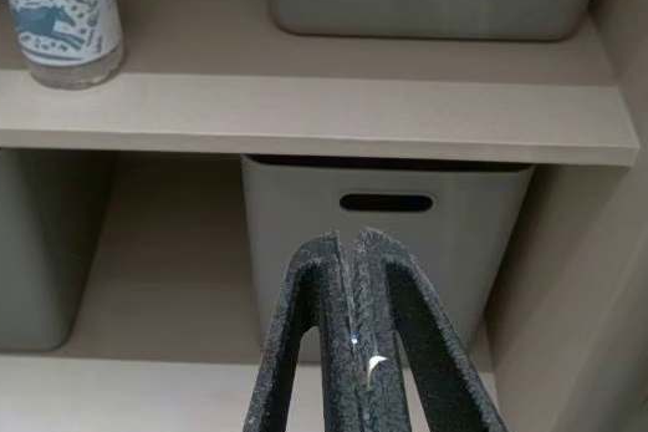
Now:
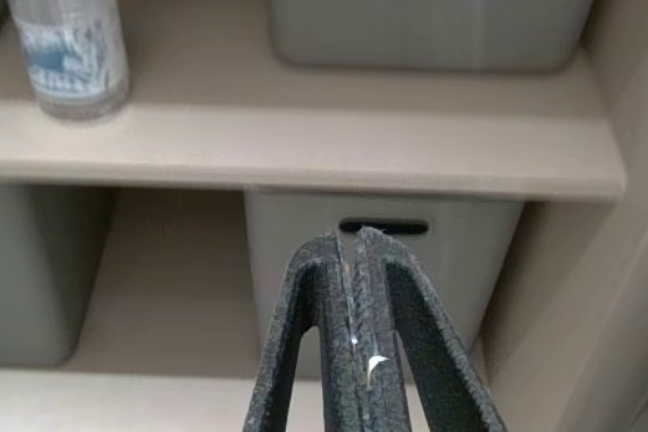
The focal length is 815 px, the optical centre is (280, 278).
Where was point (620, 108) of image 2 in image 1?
[630, 75]
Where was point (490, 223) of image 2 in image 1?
[497, 194]
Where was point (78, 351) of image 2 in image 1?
[74, 335]
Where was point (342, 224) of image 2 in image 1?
[343, 199]
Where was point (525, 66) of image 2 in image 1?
[532, 33]
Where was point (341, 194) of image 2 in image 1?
[342, 165]
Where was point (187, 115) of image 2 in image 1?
[183, 83]
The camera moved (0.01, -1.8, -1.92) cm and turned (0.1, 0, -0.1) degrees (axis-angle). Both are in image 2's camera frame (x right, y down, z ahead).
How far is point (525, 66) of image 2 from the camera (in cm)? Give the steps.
In image 1: (532, 33)
Lens distortion: small
With the camera's turn undone = (532, 33) rotated by (-0.1, 0, 0.1) degrees = (532, 35)
Shift in y = 35 − 66 = -31 px
Pixels from centre = 35 − 278 = -243 px
Depth = (focal length × move down − pixels from centre × move ahead) ÷ shift = (815 × (-1.8) − (-243) × (-1.92)) ÷ (-31) = (-1467 − 466.56) ÷ (-31) = -1933.56 ÷ (-31) = 62.4 cm
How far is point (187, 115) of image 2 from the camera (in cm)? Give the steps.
In image 1: (183, 83)
Lens distortion: small
With the camera's turn undone = (183, 83) rotated by (-0.1, 0, 0.1) degrees = (183, 84)
Shift in y = 84 − 115 = -31 px
Pixels from centre = 84 − 278 = -194 px
Depth = (focal length × move down − pixels from centre × move ahead) ÷ shift = (815 × (-1.8) − (-194) × (-1.92)) ÷ (-31) = (-1467 − 372.48) ÷ (-31) = -1839.48 ÷ (-31) = 59.3 cm
